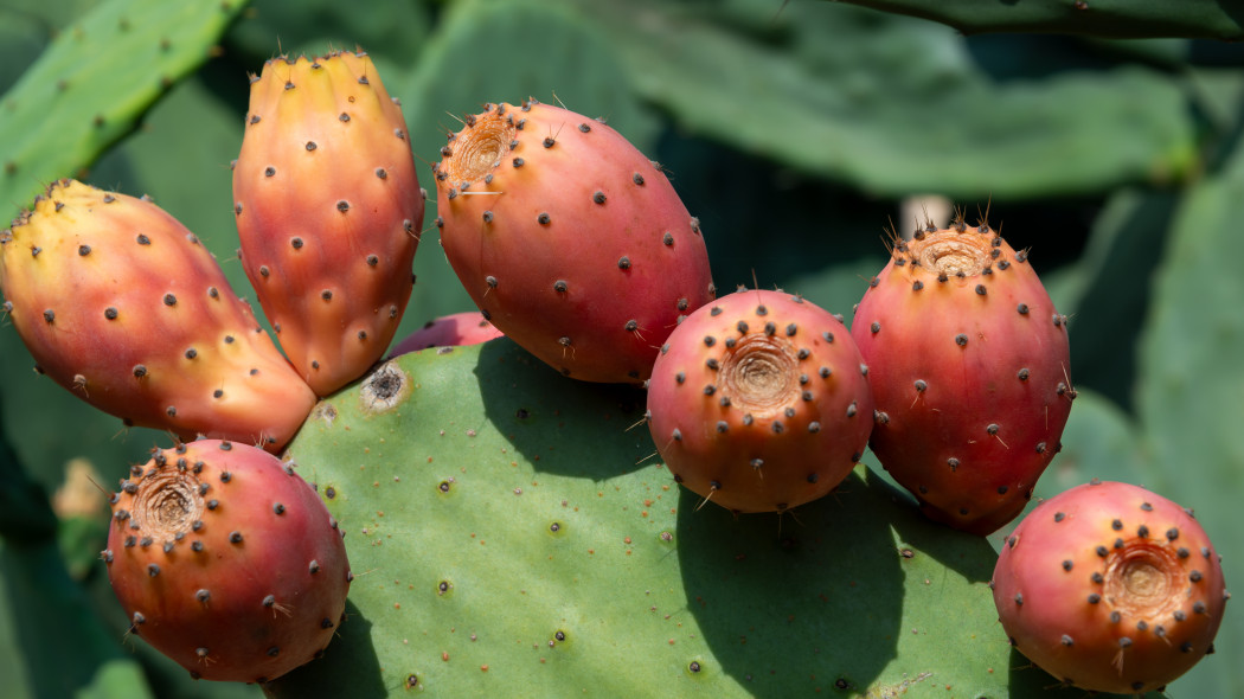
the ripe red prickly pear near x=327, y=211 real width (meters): 0.044
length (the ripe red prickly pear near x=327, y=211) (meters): 0.078
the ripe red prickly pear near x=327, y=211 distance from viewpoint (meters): 0.366
